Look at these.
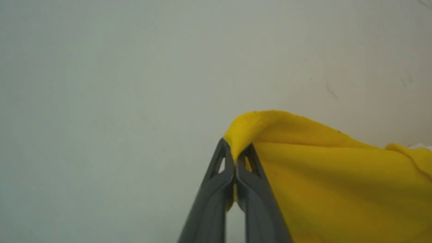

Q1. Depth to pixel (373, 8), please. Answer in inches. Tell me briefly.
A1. I'd estimate 9.5 inches.

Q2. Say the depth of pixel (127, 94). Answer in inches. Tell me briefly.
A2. Somewhere near 14.0 inches.

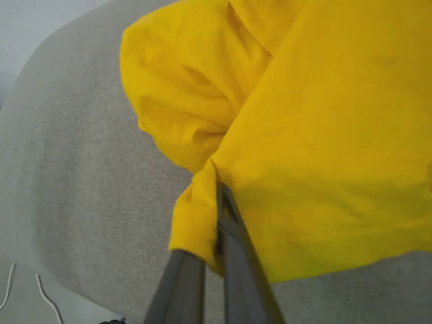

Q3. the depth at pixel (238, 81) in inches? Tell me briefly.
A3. Around 5.6 inches.

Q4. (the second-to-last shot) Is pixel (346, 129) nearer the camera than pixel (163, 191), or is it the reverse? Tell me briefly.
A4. Pixel (346, 129), I think.

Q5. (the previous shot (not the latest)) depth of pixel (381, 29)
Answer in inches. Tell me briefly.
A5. It's roughly 9.8 inches from the lens.

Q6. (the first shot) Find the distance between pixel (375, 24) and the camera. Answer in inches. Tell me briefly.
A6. Roughly 9.7 inches from the viewpoint.

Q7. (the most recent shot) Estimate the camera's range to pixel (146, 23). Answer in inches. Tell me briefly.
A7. Close to 6.4 inches.

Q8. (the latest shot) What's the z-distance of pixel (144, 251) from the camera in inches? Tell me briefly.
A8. About 7.2 inches.

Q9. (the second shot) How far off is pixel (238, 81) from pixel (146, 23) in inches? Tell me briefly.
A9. Approximately 3.4 inches.

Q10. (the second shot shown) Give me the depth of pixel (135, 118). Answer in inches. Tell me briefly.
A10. It's 8.6 inches away.

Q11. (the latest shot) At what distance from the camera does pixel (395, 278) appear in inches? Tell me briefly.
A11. The depth is 4.5 inches.

